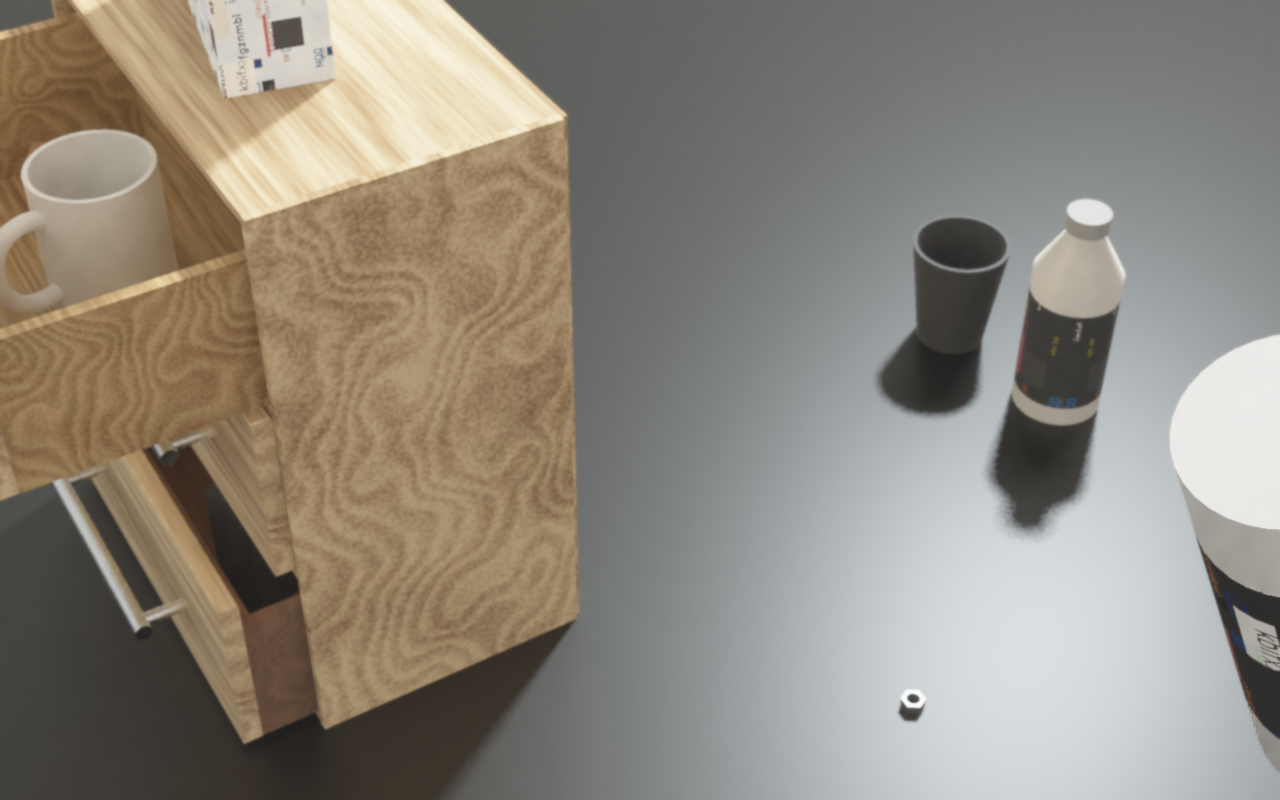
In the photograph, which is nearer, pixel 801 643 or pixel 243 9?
pixel 243 9

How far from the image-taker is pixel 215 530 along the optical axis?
1178mm

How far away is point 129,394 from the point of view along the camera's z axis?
95.0cm

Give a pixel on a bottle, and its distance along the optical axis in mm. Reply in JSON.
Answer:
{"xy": [1069, 320], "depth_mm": 1310}

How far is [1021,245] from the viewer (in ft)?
5.040

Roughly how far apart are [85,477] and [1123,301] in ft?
2.561

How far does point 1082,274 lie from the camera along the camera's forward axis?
1294 millimetres

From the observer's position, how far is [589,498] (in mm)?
1311

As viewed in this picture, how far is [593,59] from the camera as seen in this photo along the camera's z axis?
69.07 inches

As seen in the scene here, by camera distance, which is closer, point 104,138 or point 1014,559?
point 104,138

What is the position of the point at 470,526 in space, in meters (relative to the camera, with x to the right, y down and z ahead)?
(-0.099, 0.074, 1.123)

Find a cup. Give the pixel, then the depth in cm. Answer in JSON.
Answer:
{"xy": [957, 292], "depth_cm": 138.4}

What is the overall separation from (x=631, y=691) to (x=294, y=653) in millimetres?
208

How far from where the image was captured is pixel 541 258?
103.1cm

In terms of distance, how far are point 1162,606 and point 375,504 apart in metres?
0.517

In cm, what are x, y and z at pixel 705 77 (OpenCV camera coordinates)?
(5.9, -29.1, 173.1)

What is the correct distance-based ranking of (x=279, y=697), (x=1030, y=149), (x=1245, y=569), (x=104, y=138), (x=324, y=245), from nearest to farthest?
(x=1245, y=569) → (x=324, y=245) → (x=104, y=138) → (x=279, y=697) → (x=1030, y=149)

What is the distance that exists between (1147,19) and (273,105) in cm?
107.8

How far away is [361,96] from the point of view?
1001 millimetres
